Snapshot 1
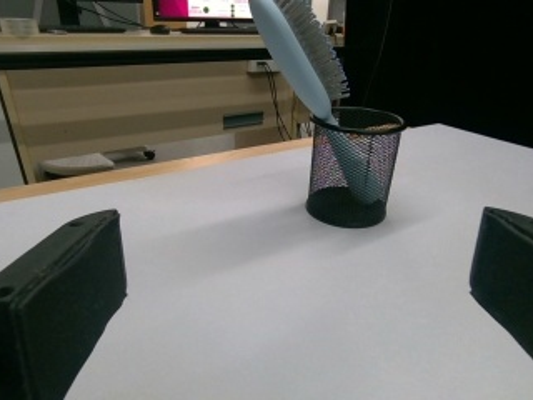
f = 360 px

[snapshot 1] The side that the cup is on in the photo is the right.
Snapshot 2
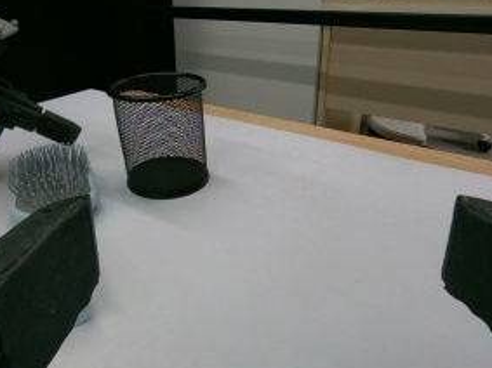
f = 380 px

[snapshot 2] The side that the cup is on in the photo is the left.
